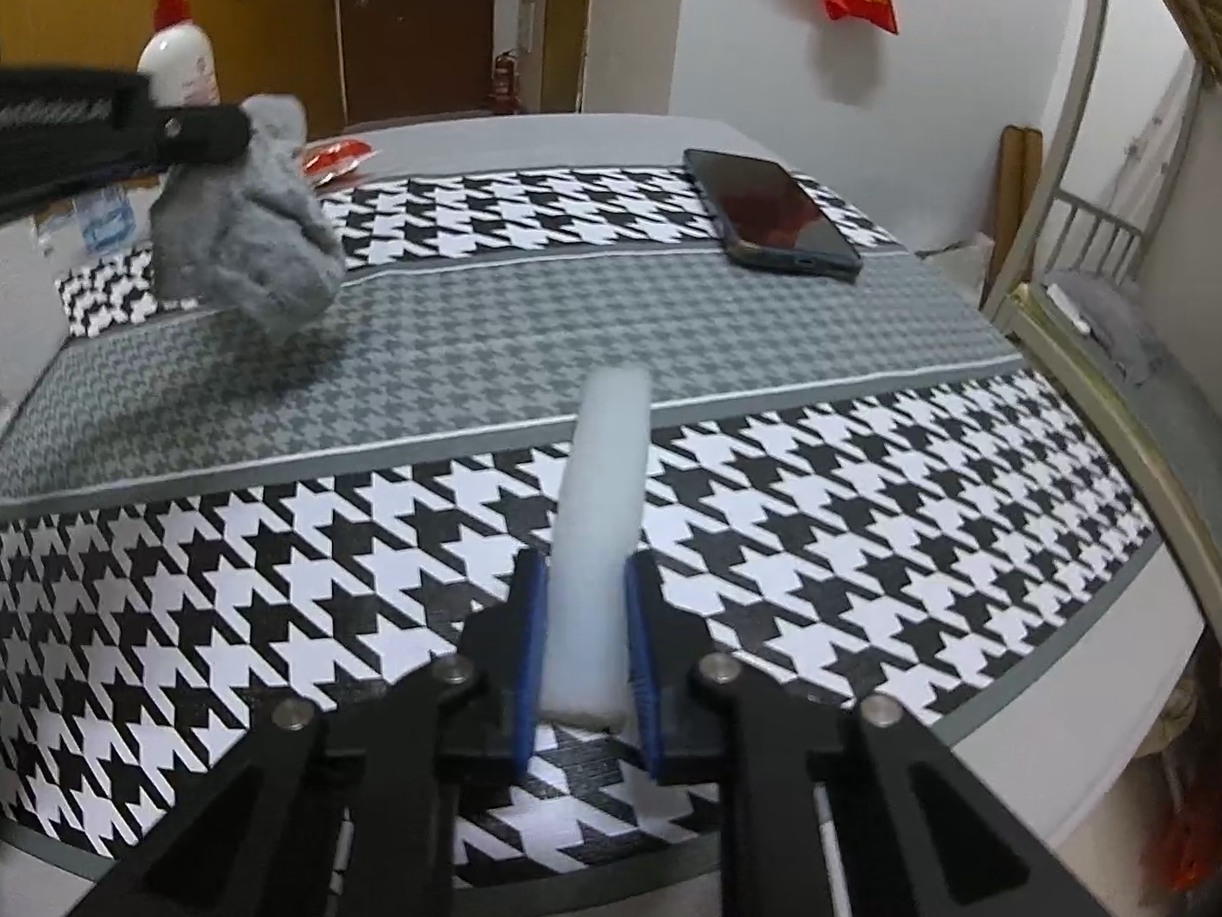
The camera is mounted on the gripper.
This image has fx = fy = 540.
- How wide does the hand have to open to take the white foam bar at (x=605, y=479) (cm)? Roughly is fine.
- 2 cm
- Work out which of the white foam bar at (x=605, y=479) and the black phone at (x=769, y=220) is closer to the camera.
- The white foam bar
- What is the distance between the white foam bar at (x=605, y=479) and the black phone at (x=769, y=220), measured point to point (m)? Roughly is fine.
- 0.21 m
